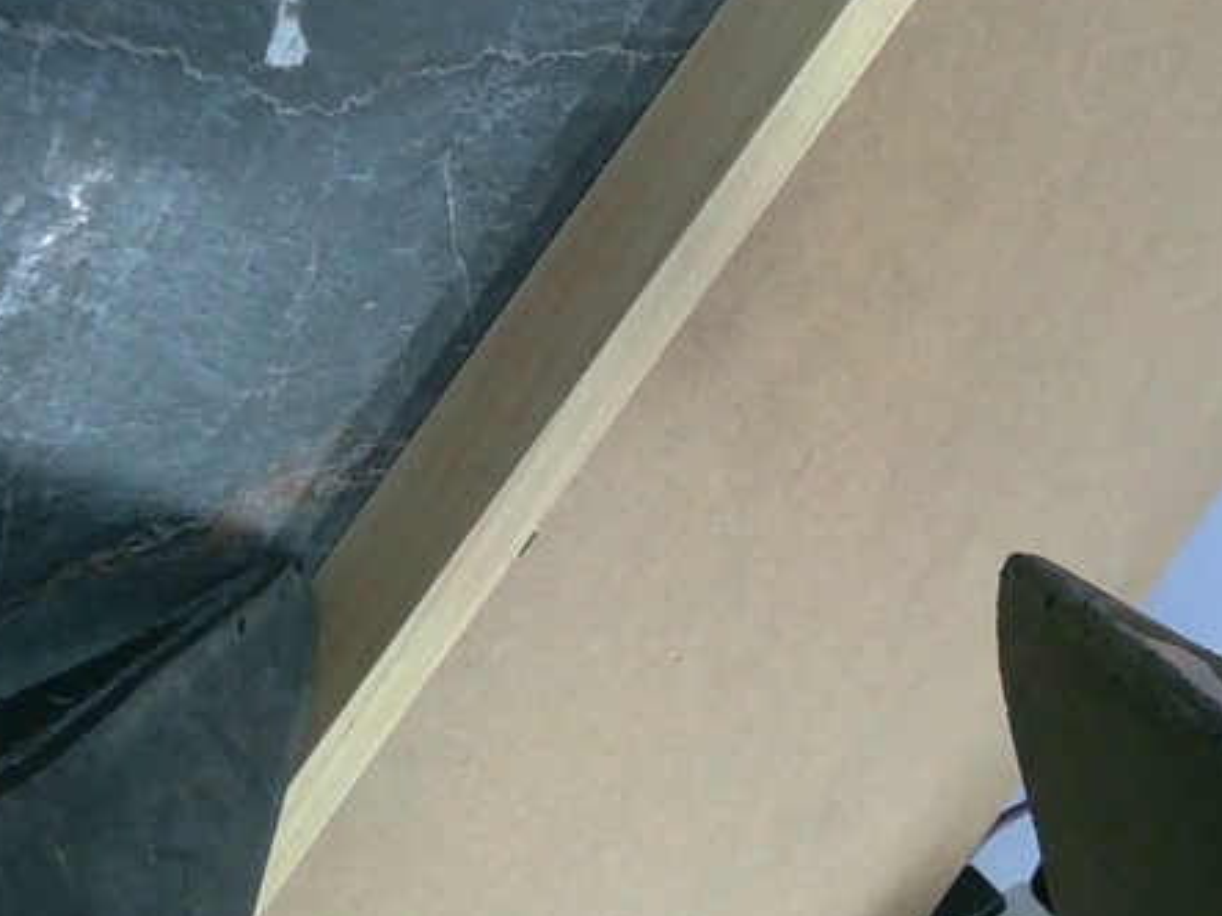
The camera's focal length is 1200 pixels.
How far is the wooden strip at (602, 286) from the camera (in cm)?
16.1
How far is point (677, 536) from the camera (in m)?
0.202
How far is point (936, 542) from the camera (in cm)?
28.4
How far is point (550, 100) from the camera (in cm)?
13.7
